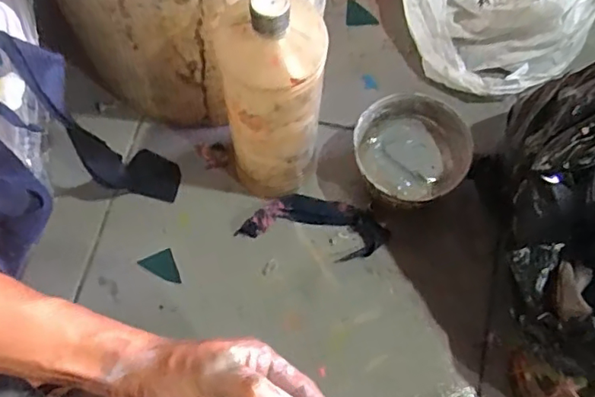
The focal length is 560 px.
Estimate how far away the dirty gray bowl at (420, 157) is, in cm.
56.6
